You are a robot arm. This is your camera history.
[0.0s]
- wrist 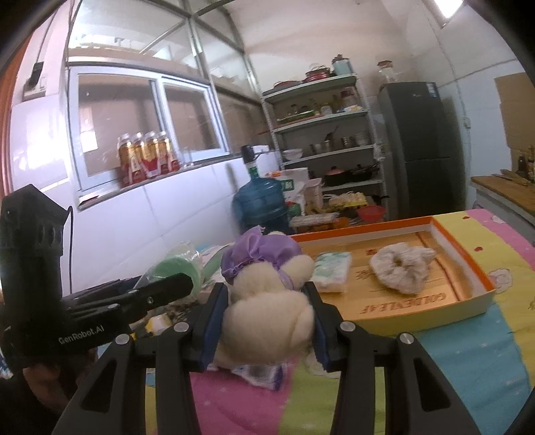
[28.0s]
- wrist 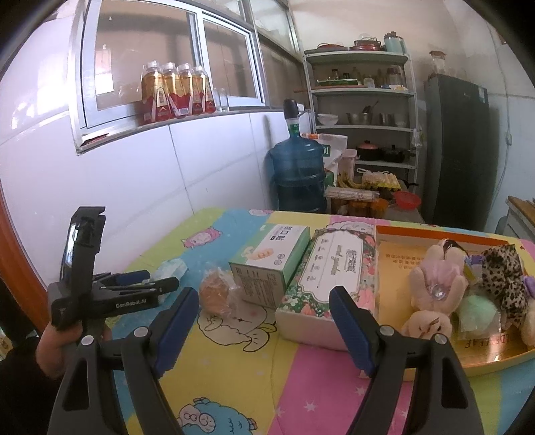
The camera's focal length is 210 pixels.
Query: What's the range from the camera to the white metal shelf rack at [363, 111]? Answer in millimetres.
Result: 1619
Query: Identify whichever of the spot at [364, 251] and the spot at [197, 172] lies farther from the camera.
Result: spot at [197, 172]
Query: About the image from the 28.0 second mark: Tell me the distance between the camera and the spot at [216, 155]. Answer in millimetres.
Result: 638
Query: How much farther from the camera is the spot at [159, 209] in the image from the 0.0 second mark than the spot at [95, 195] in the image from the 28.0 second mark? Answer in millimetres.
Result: 358
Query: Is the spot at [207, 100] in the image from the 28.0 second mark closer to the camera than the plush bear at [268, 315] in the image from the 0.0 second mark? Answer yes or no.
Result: No.
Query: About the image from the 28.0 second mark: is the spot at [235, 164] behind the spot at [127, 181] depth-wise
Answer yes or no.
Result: Yes.
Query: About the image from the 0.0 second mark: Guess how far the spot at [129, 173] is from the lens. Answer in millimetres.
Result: 546
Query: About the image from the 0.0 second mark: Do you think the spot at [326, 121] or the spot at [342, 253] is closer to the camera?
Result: spot at [342, 253]
